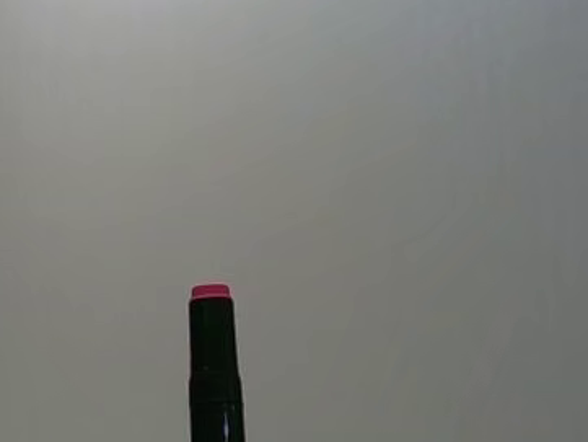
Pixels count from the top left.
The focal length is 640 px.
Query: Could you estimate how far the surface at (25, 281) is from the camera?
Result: Approximately 61.1 centimetres.
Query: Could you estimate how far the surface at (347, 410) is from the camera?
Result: Approximately 41.9 centimetres.
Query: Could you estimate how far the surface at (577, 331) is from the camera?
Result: Approximately 36.3 centimetres.
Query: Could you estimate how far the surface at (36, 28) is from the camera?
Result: Approximately 66.1 centimetres.
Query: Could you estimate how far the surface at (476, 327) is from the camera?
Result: Approximately 39.0 centimetres.
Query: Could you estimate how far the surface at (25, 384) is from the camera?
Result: Approximately 58.8 centimetres.
